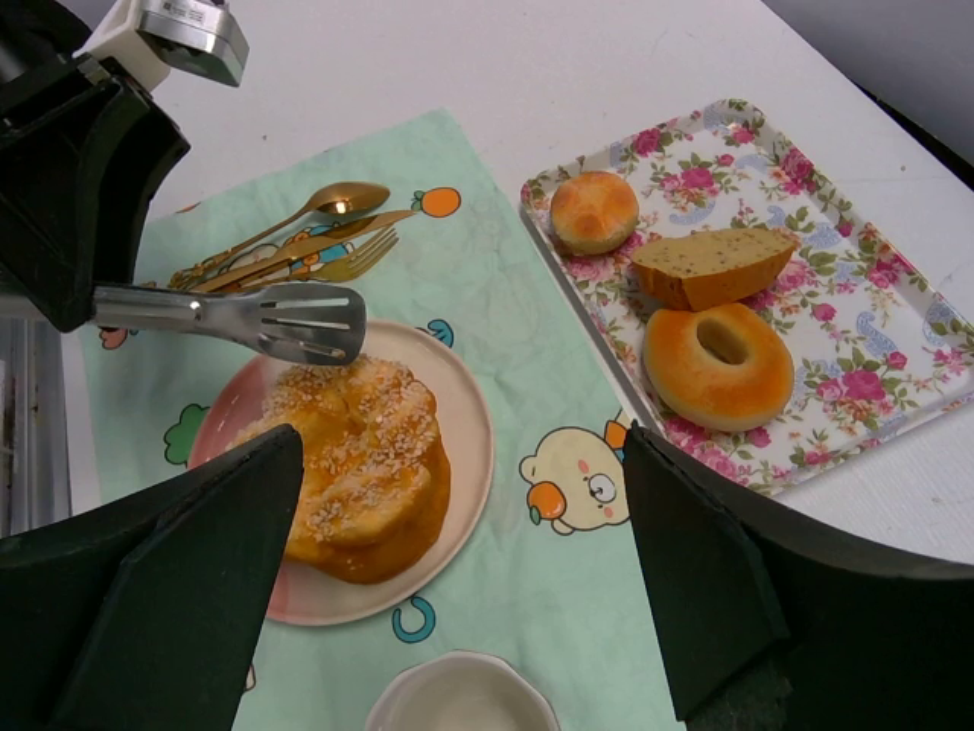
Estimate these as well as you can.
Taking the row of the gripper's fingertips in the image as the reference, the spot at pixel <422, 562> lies below it.
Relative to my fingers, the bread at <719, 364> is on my right.
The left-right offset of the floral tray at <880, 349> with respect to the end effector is 10 inches right.
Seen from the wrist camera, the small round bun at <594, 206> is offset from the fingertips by 3 inches right.
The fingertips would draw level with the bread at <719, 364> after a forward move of 6 inches.
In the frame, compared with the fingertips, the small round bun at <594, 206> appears higher.
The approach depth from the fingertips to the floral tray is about 7 inches.
